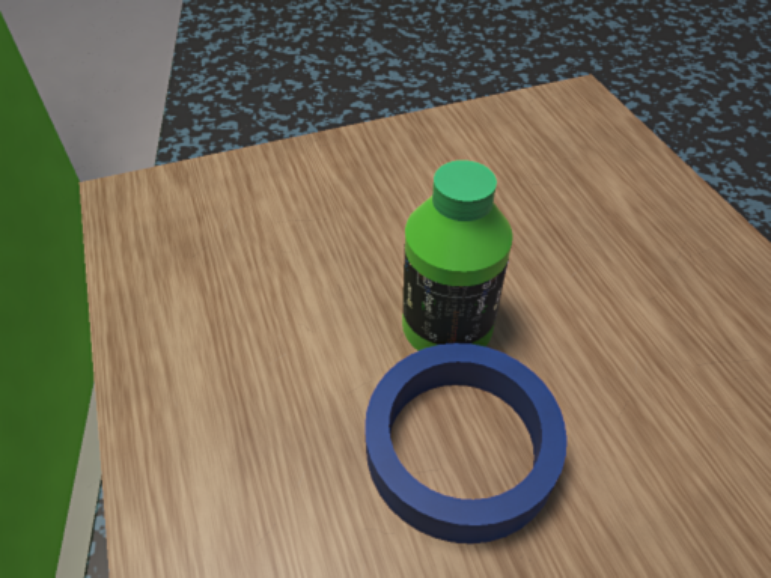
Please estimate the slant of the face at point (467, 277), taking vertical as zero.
1°
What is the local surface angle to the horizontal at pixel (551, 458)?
0°
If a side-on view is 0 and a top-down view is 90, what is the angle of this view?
49°
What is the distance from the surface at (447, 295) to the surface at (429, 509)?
4.1 inches
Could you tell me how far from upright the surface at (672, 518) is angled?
90°
